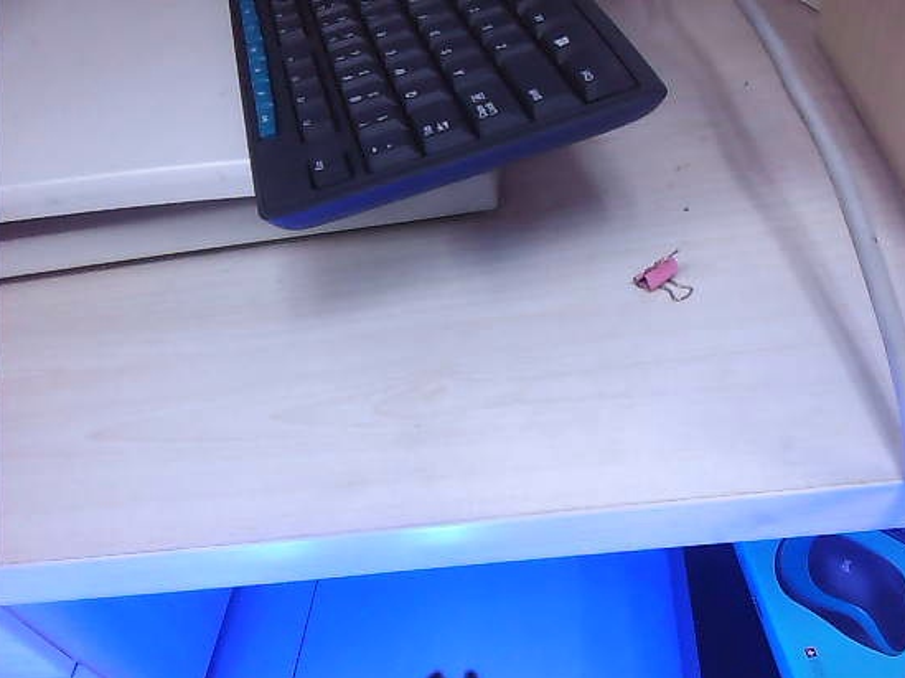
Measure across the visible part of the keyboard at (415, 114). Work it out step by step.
Real span ≈ 14.8 cm
Endpoints: (244, 114), (643, 114)
Span in pixels = 643 - 244 = 399 px
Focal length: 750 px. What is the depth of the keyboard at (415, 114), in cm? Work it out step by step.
Distance = focal length × real span / span in pixels = 750 × 14.8 / 399 = 27.8 cm
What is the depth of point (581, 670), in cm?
92.6
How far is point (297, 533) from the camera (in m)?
0.241
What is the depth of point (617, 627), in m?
0.955
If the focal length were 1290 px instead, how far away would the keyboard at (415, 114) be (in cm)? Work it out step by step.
Distance = focal length × real span / span in pixels = 1290 × 14.8 / 399 = 47.8 cm
